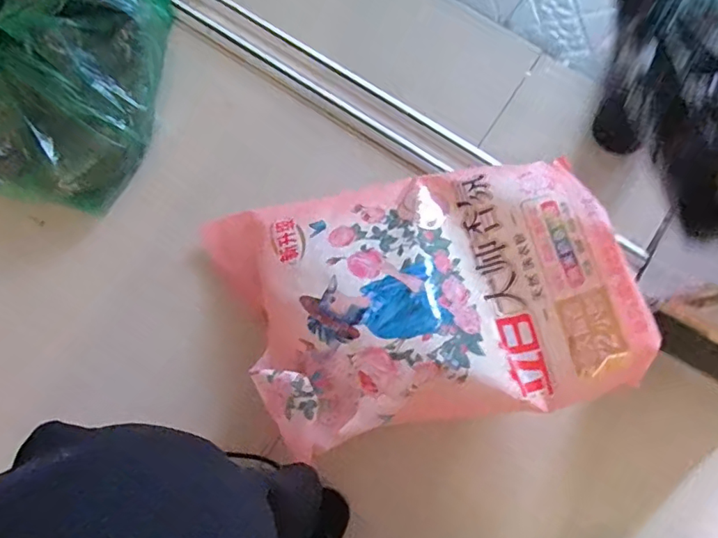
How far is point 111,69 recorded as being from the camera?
0.575 m

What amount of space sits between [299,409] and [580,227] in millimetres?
314

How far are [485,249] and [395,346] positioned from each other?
0.485ft

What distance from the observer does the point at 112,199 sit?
0.630 m

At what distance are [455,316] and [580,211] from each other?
0.154 m

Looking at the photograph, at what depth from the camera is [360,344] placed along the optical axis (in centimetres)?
48.6

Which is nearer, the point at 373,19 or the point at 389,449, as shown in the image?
the point at 389,449

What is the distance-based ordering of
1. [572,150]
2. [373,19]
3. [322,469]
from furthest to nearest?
[373,19], [572,150], [322,469]

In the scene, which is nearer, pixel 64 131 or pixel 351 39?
pixel 64 131

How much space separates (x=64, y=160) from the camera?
59.2cm

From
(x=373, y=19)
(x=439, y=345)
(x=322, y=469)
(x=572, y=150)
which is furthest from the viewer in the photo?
(x=373, y=19)

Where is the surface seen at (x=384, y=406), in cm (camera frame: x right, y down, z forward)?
(2.2, 12.1, 46.4)

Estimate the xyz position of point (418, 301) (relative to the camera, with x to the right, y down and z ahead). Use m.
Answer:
(0.056, 0.031, 0.493)

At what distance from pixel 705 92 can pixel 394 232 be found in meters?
0.348

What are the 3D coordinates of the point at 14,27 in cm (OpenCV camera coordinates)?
(-36.4, -25.6, 55.3)

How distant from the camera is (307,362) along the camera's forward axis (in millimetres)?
549

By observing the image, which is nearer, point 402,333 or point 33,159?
point 402,333

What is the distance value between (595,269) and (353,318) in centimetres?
22.3

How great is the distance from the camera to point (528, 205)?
0.522m

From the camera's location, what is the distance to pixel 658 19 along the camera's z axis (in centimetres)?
26.5

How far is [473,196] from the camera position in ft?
1.827

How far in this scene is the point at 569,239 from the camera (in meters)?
0.490

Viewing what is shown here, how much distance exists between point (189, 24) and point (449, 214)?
42.7 centimetres
